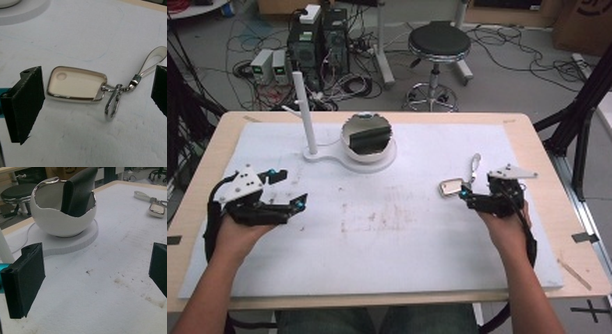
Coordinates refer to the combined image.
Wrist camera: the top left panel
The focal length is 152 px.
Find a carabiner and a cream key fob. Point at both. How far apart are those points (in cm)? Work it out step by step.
Carabiner: at (113, 101), depth: about 16.4 cm
Cream key fob: at (76, 85), depth: about 17.5 cm
Gap across the image: about 4.4 cm
Depth gap = 17.5 - 16.4 = 1.1 cm
Total distance = sqrt(gap across the image^2 + depth gap^2) = sqrt(4.4^2 + 1.1^2) = 4.5 cm
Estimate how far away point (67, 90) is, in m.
0.17
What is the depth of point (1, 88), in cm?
8.4
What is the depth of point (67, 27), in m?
0.26
